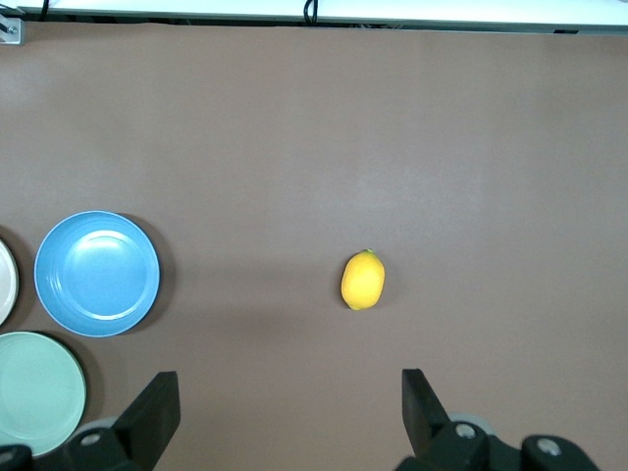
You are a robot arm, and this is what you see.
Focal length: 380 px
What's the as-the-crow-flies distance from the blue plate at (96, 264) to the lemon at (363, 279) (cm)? ~41.9 cm
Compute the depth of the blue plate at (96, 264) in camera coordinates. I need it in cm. ~59.7 cm
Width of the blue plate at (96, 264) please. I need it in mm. ~191 mm
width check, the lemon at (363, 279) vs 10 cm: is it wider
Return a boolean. false
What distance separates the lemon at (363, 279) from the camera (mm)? ~542 mm
